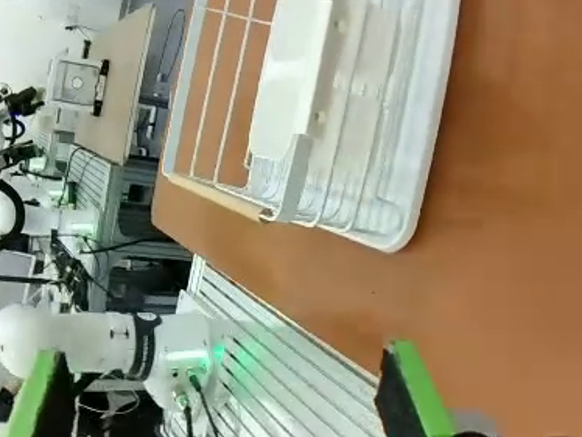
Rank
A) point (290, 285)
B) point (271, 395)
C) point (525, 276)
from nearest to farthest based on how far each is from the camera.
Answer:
point (525, 276)
point (290, 285)
point (271, 395)

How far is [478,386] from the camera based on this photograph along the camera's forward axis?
43.3 centimetres

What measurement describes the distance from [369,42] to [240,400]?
0.675 meters

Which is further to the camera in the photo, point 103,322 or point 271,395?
point 103,322

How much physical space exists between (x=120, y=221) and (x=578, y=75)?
189.6 centimetres

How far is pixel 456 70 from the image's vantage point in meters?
0.491

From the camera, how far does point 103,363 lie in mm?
922

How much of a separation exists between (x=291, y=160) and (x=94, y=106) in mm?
2246

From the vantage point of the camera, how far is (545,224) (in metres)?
0.401

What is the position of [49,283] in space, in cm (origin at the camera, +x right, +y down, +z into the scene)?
(-112.6, 30.9, 246.6)

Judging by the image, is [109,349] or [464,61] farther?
[109,349]

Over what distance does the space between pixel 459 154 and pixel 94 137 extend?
219.3 centimetres

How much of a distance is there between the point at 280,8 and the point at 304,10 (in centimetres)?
3.6

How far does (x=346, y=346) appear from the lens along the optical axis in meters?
0.583

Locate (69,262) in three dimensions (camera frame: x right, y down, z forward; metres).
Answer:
(-0.910, 0.181, 2.202)

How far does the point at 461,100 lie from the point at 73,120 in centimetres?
271.3

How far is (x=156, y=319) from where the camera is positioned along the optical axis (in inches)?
38.99

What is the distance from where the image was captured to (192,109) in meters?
1.039

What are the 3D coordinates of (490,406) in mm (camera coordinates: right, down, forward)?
(163, 149, 419)

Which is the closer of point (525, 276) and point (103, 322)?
point (525, 276)

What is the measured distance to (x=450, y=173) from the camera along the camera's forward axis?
488 mm

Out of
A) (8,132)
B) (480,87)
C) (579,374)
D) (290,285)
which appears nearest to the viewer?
(579,374)

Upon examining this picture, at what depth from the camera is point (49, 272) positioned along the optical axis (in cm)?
254.9
